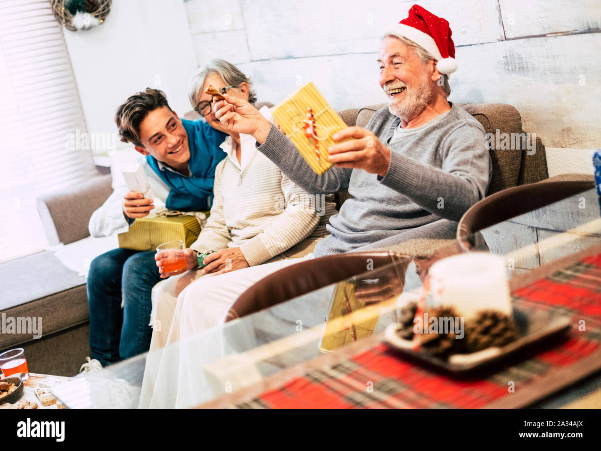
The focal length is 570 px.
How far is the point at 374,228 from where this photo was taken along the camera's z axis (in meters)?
1.88

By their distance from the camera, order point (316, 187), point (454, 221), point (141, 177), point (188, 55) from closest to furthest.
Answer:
point (454, 221)
point (316, 187)
point (141, 177)
point (188, 55)

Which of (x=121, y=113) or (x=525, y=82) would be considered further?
(x=121, y=113)

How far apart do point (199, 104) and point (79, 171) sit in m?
2.01

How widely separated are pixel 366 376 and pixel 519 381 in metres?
0.19

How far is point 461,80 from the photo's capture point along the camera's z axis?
86.5 inches

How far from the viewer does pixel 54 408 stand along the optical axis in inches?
30.6

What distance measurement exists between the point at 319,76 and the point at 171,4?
62.8 inches

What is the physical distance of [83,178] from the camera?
4.07 m

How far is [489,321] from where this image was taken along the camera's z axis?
731mm

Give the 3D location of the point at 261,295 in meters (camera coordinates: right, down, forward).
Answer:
(-0.09, 0.16, 1.30)

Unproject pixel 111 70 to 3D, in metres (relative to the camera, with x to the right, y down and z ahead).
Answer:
(-1.34, -1.11, 4.07)

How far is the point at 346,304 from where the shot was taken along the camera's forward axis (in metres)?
0.93

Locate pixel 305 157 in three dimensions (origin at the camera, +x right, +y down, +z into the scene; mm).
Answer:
(12, -169, 1419)

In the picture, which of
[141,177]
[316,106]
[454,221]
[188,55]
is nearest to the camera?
[316,106]

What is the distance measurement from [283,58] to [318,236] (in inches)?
52.2

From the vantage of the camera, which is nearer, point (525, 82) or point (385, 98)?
point (525, 82)

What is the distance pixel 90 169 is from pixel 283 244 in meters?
2.48

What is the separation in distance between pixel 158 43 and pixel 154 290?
2.31 meters

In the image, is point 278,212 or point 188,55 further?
point 188,55

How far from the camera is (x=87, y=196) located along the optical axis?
3.41 m

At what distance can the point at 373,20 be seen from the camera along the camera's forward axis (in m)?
2.50

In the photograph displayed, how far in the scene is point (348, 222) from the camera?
198cm
